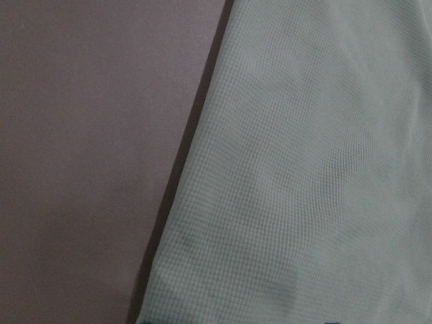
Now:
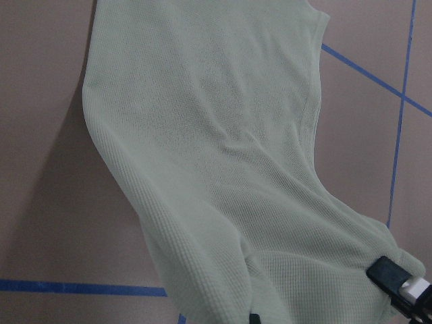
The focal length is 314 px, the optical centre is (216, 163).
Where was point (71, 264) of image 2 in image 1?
out of view
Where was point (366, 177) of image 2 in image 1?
out of view
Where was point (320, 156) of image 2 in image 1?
out of view
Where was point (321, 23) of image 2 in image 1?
out of view
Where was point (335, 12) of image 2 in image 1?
out of view
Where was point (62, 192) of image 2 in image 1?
out of view
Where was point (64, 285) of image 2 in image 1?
out of view
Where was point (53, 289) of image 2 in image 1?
out of view
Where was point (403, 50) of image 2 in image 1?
out of view
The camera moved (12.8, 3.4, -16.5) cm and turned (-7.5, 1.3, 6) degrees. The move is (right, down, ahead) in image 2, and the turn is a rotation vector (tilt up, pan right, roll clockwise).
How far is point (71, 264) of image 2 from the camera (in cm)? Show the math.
Same point in image 1: out of view, so can't triangulate
Depth by eye ~ 31.5 cm
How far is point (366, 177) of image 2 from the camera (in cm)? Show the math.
Same point in image 1: out of view, so can't triangulate
Depth by eye ~ 56.5 cm
